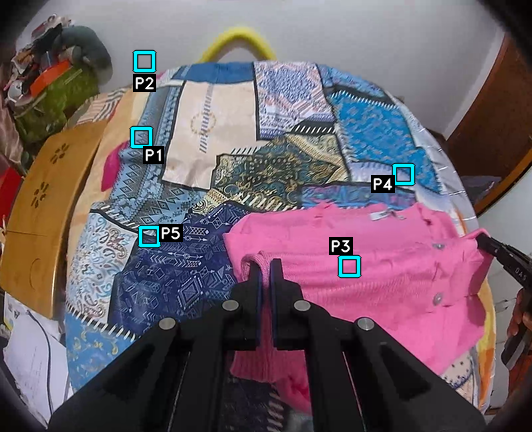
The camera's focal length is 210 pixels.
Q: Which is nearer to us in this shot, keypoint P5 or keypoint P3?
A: keypoint P3
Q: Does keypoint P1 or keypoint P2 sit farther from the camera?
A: keypoint P2
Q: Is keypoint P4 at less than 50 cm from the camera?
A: yes
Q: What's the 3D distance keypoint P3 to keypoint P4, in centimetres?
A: 23.6
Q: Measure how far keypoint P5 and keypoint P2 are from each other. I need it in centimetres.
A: 131.5
